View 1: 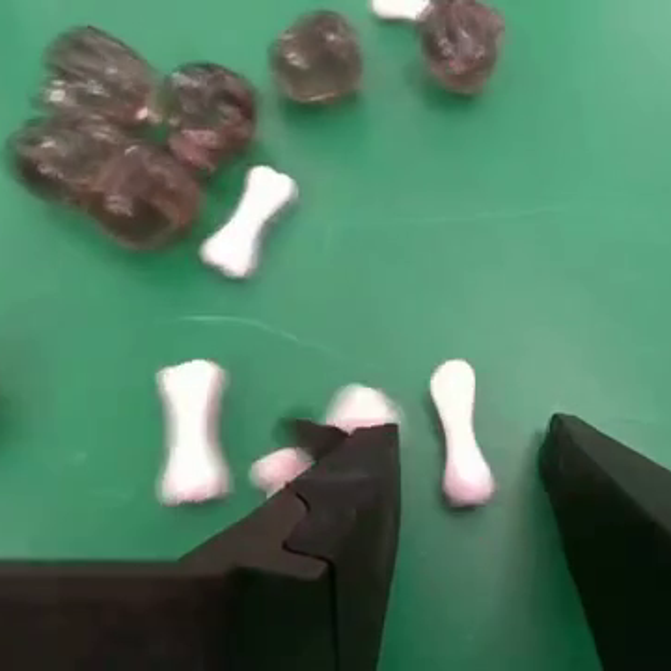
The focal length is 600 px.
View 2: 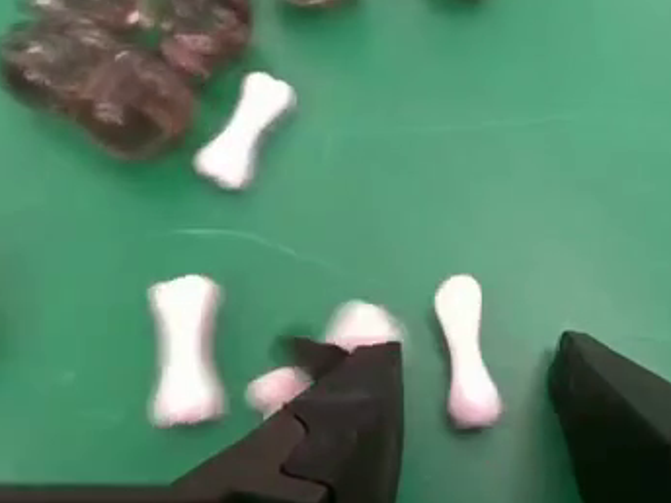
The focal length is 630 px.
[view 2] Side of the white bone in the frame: right.
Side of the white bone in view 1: right.
